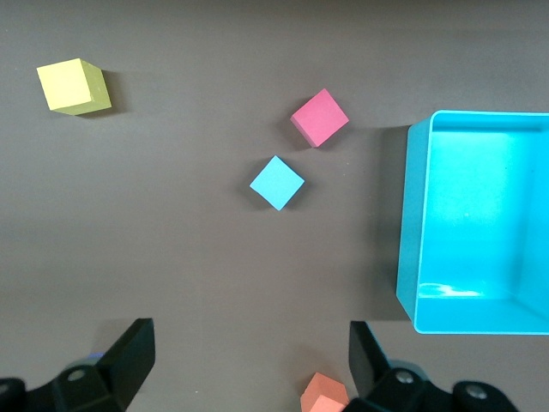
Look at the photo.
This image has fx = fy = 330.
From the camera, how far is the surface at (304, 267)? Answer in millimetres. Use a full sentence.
From the look of it, the surface at (304, 267) is 576 millimetres from the camera.

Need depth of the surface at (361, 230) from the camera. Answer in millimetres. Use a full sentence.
Along the camera's viewing axis, the surface at (361, 230) is 567 millimetres out.

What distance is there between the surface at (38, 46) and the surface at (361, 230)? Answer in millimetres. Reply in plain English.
Straight-line distance, the surface at (38, 46) to the surface at (361, 230): 598 millimetres.

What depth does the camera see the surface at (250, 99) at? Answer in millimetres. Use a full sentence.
The surface at (250, 99) lies at roughly 532 millimetres from the camera.

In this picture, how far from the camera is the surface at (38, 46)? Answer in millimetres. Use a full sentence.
The depth of the surface at (38, 46) is 517 millimetres.

